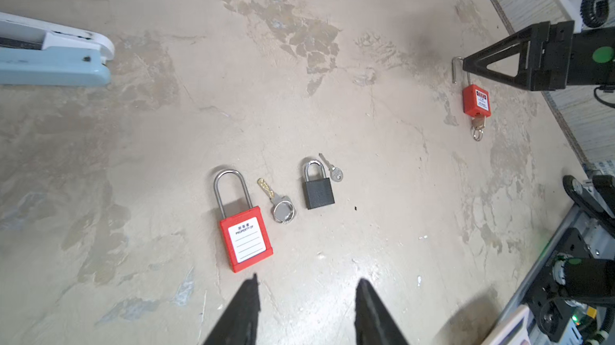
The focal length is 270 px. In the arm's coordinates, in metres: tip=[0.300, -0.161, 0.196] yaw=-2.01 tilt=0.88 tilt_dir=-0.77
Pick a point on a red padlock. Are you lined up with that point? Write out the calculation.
Red padlock: at (244, 231)
Spot straight below the gripper: (236, 269)
Offset right in the image ~ 0.004 m
Offset up in the image ~ 0.029 m
Image right, in the arm's axes = (cos(yaw), sin(yaw)) = (cos(-2.01), sin(-2.01)) = (-0.425, -0.905)
Image up, in the arm's axes = (-sin(yaw), cos(yaw)) = (0.905, -0.425)
Move = offset right * image right + offset up * image up = 0.004 * (-0.425, -0.905) + 0.029 * (0.905, -0.425) = (0.025, -0.016) m
Target = tip + move = (0.300, -0.161) + (0.025, -0.016) = (0.325, -0.177) m
Distance to move = sqrt(0.025**2 + (-0.016)**2) = 0.030 m
Lined up (within 0.02 m)? 0.030 >= 0.02, so no
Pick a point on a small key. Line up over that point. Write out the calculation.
Small key: at (337, 175)
Spot straight below the gripper: (236, 269)
Offset right in the image ~ 0.113 m
Offset up in the image ~ 0.093 m
Image right, in the arm's axes = (cos(yaw), sin(yaw)) = (cos(-2.01), sin(-2.01)) = (-0.425, -0.905)
Image up, in the arm's axes = (-sin(yaw), cos(yaw)) = (0.905, -0.425)
Move = offset right * image right + offset up * image up = 0.113 * (-0.425, -0.905) + 0.093 * (0.905, -0.425) = (0.036, -0.142) m
Target = tip + move = (0.300, -0.161) + (0.036, -0.142) = (0.336, -0.303) m
Distance to move = sqrt(0.036**2 + (-0.142)**2) = 0.146 m
Lined up already (within 0.02 m)? 0.146 >= 0.02, so no
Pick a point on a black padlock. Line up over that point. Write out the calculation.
Black padlock: at (318, 193)
Spot straight below the gripper: (236, 269)
Offset right in the image ~ 0.084 m
Offset up in the image ~ 0.068 m
Image right, in the arm's axes = (cos(yaw), sin(yaw)) = (cos(-2.01), sin(-2.01)) = (-0.425, -0.905)
Image up, in the arm's axes = (-sin(yaw), cos(yaw)) = (0.905, -0.425)
Move = offset right * image right + offset up * image up = 0.084 * (-0.425, -0.905) + 0.068 * (0.905, -0.425) = (0.026, -0.105) m
Target = tip + move = (0.300, -0.161) + (0.026, -0.105) = (0.326, -0.266) m
Distance to move = sqrt(0.026**2 + (-0.105)**2) = 0.108 m
Lined up already (within 0.02 m)? 0.108 >= 0.02, so no
